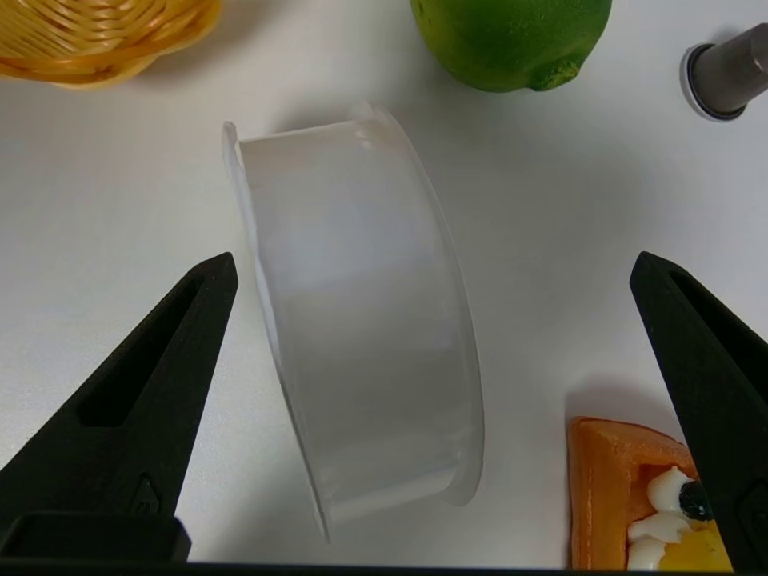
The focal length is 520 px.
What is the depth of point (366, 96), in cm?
19.7
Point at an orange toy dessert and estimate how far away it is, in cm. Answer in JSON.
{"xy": [615, 488], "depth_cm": 18.4}
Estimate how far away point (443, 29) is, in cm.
16.7
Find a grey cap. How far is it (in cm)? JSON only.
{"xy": [738, 67], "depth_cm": 20.8}
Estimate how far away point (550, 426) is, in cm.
21.3
